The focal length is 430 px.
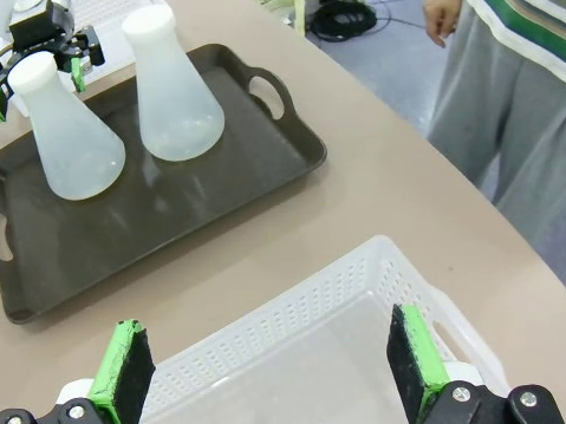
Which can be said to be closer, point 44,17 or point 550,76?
point 44,17

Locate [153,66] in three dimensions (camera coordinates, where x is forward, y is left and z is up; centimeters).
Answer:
(39.9, 12.9, 14.6)

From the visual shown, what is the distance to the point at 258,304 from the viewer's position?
394 millimetres

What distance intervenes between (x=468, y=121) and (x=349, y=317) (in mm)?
541

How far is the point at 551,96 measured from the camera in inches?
21.65

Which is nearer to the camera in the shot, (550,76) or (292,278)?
(292,278)

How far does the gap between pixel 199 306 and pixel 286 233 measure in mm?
114

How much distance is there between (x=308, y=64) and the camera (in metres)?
0.581

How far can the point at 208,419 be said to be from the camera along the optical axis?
335 millimetres

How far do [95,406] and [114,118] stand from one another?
1.734 ft

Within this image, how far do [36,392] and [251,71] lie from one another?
46.0cm

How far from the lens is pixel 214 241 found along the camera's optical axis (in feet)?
1.429

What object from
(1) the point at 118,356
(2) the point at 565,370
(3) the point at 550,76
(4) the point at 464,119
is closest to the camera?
(1) the point at 118,356

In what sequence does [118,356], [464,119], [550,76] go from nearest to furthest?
[118,356] → [550,76] → [464,119]

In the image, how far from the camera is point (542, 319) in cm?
35.9

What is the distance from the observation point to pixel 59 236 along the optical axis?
1.475ft

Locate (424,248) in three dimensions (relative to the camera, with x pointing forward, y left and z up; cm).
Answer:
(41.3, -14.2, -3.6)

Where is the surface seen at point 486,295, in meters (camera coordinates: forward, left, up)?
(0.380, -0.198, -0.080)

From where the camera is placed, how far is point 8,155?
0.510m

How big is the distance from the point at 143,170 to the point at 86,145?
0.263 ft

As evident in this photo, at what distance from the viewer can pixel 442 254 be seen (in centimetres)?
40.8

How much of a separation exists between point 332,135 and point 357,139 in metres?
0.030

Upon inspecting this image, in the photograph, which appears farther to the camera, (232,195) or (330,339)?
(232,195)
